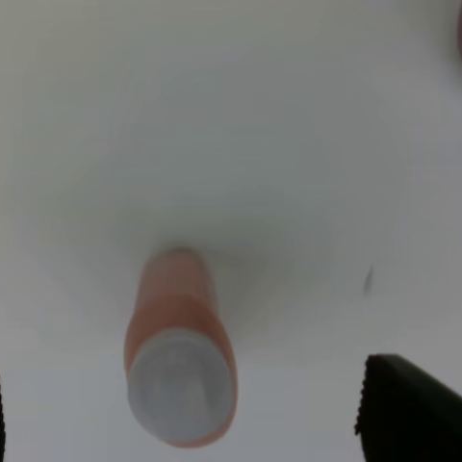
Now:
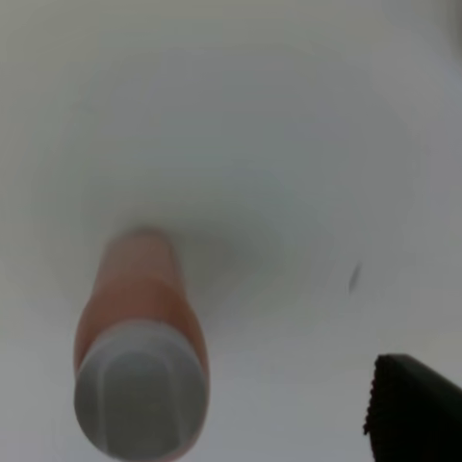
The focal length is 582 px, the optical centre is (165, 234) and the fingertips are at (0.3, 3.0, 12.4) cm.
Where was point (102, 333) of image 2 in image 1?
[146, 341]
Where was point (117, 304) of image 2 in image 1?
[157, 317]
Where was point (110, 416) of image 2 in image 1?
[156, 407]
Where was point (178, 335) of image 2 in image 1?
[207, 341]
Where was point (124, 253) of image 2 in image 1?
[161, 269]
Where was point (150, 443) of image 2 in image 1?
[189, 427]
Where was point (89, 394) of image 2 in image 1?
[140, 390]
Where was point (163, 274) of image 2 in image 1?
[194, 289]
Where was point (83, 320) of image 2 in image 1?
[130, 330]
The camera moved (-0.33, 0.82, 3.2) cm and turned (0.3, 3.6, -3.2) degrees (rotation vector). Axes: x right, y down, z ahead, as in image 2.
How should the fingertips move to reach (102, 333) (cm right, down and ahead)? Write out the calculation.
Same point in image 1: (146, 341)
Lens distortion: small
With the camera's turn undone = (146, 341) rotated by (-0.3, -3.6, 3.2) degrees = (103, 342)
Disparity in y = 342 - 333 = 9 px, too small to triangulate
Estimated depth ≈ 12.8 cm
Right of the camera = (x - centre x) · depth / focal length = (102 - 165) · 12.8 / 582 = -1.4 cm
Down from the camera = (y - centre y) · depth / focal length = (333 - 234) · 12.8 / 582 = 2.2 cm
Offset = (right, down, depth) - fingertips = (-1.4, 2.2, 12.8) - (0.3, 3.0, 12.4) = (-1.7, -0.8, 0.4) cm
Between the fingers? maybe
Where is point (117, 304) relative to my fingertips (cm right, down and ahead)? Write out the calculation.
Same point in image 1: (157, 317)
Lens distortion: small
With the camera's turn undone = (157, 317) rotated by (-0.3, -3.6, 3.2) degrees = (116, 319)
Disparity in y = 319 - 304 = 15 px
Pixels from centre = 319 - 234 = 85 px
Depth = (focal length · move down - pixels from centre · move ahead) / disparity = (582 · 0.82 - 85 · 3.2) / 15 = (477.24 - 272) / 15 = 205.24 / 15 = 13.7 cm
Right of the camera = (x - centre x) · depth / focal length = (117 - 165) · 13.7 / 582 = -1.1 cm
Down from the camera = (y - centre y) · depth / focal length = (304 - 234) · 13.7 / 582 = 1.6 cm
Offset = (right, down, depth) - fingertips = (-1.1, 1.6, 13.7) - (0.3, 3.0, 12.4) = (-1.4, -1.4, 1.3) cm
Between the fingers? no
